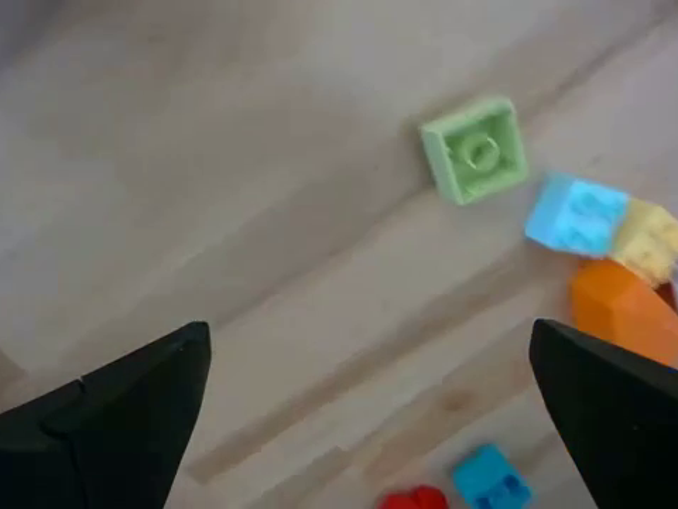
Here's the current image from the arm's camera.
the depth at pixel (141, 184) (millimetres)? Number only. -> 177
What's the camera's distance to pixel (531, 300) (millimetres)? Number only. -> 240
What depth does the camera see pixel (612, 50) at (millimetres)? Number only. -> 199
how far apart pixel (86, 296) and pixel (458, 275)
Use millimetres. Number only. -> 168
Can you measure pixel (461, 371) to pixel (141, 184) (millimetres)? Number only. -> 183
